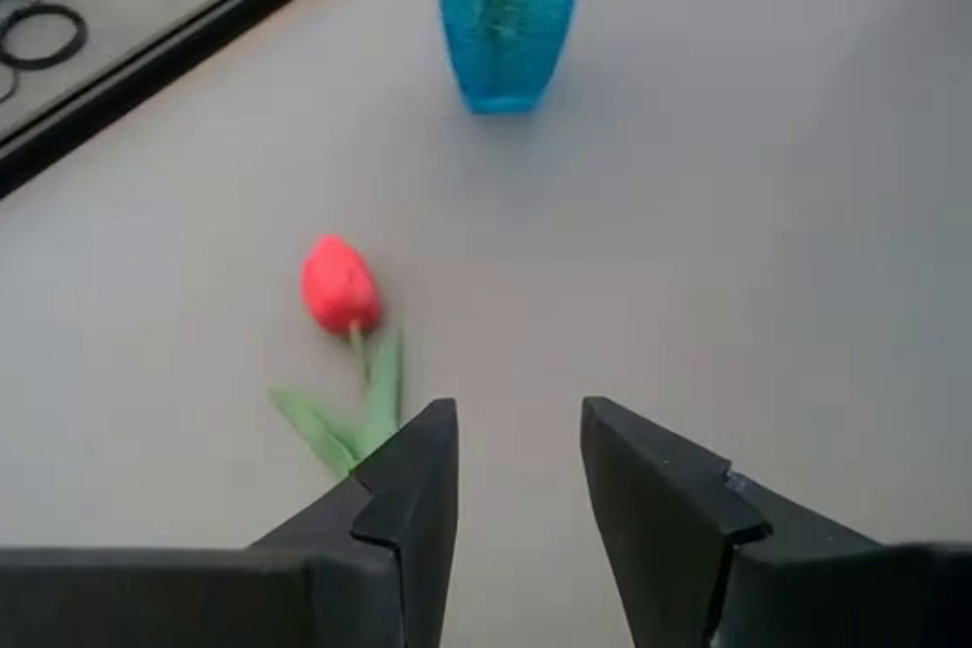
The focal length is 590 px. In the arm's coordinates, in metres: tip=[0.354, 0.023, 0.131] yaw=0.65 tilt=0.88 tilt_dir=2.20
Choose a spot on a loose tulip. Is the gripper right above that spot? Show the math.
Loose tulip: pixel (339, 285)
Where the gripper would land: (480, 558)
Error right in the image: about -0.062 m
Error up in the image: about 0.109 m
Image right, in the arm's axes = (cos(yaw), sin(yaw)) = (cos(0.65), sin(0.65)) = (0.796, 0.605)
Image up, in the arm's axes = (-sin(yaw), cos(yaw)) = (-0.605, 0.796)
Move = error right * image right + error up * image up = -0.062 * (0.796, 0.605) + 0.109 * (-0.605, 0.796) = (-0.115, 0.049) m
Target = tip + move = (0.354, 0.023) + (-0.115, 0.049) = (0.239, 0.072) m
Distance to move = sqrt((-0.115)^2 + 0.049^2) = 0.125 m
Lined up (within 0.02 m)? 0.125 >= 0.02, so no
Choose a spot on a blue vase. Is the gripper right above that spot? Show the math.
Blue vase: pixel (504, 44)
Where the gripper would land: (480, 558)
Error right in the image: about 0.013 m
Error up in the image: about 0.232 m
Image right, in the arm's axes = (cos(yaw), sin(yaw)) = (cos(0.65), sin(0.65)) = (0.796, 0.605)
Image up, in the arm's axes = (-sin(yaw), cos(yaw)) = (-0.605, 0.796)
Move = error right * image right + error up * image up = 0.013 * (0.796, 0.605) + 0.232 * (-0.605, 0.796) = (-0.130, 0.193) m
Target = tip + move = (0.354, 0.023) + (-0.130, 0.193) = (0.224, 0.216) m
Distance to move = sqrt((-0.130)^2 + 0.193^2) = 0.233 m
Lined up (within 0.02 m)? 0.233 >= 0.02, so no
